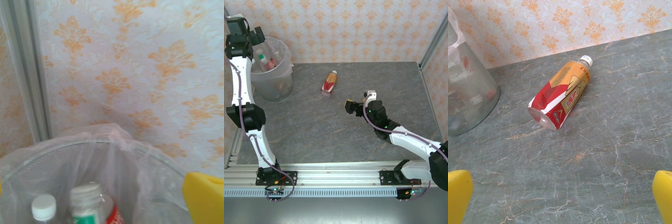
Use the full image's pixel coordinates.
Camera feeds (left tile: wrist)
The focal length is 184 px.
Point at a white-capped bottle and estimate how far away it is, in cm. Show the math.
Location: (43, 206)
Edges: (31, 212), (55, 208)
Span in pixels = sqrt((55 - 31)**2 + (212 - 208)**2) = 24 px
True span ~ 3.4 cm
Distance from the camera = focal length * true span / span in pixels = 184 * 3.4 / 24 = 26.1 cm
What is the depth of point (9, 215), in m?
0.21
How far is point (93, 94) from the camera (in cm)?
33.8
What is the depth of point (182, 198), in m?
0.20
